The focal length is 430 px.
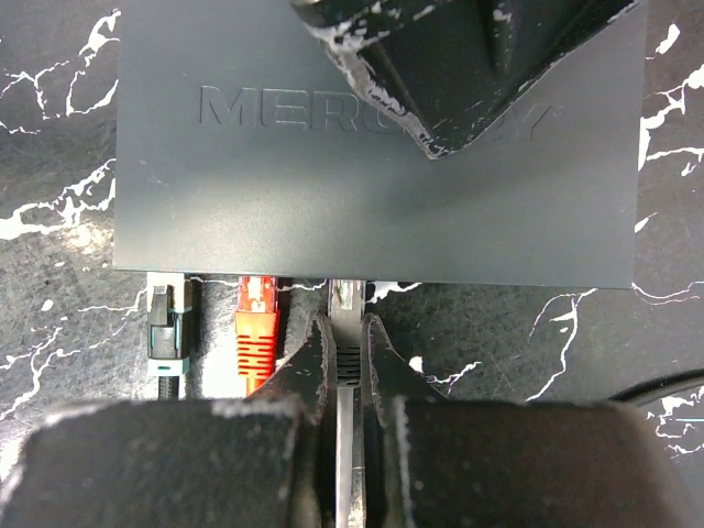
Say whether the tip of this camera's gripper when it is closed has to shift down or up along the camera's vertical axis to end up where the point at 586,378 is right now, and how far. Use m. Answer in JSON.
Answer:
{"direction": "down", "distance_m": 0.021}

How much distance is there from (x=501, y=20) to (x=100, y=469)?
7.4cm

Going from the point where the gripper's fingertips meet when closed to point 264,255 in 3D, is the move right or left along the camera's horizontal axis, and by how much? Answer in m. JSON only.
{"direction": "left", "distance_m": 0.025}

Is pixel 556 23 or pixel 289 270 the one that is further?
pixel 289 270

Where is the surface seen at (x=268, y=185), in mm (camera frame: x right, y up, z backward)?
(-26, 25, -127)

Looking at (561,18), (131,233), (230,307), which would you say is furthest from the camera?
(230,307)

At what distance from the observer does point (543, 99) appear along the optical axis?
0.129 m

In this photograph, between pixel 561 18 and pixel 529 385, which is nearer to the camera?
pixel 561 18

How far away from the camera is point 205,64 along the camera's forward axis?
12.5 centimetres

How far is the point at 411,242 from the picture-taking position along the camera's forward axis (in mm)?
129

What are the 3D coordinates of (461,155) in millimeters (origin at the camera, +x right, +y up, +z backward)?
(31, 34, -129)

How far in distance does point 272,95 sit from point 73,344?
0.112m

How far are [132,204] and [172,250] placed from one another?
0.058 feet

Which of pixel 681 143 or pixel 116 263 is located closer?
pixel 116 263

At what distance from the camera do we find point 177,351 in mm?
152

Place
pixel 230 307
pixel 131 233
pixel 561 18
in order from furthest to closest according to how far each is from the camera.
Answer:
pixel 230 307, pixel 131 233, pixel 561 18

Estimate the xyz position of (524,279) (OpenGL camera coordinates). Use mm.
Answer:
(51, -3, -131)

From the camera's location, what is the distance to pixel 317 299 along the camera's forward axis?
0.154 m

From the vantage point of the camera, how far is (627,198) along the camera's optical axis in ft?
0.428

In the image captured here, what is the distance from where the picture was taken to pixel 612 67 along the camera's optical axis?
129 mm

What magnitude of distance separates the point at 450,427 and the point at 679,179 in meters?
0.171

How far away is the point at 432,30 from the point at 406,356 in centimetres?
11.6

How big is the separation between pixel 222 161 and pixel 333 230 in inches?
1.51

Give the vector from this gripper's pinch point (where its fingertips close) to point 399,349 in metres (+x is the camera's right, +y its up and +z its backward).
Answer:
(0.017, -0.010, -0.006)

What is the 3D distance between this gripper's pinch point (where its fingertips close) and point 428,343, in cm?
3.0

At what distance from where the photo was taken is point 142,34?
0.124 meters

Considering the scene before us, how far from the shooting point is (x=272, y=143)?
127 millimetres
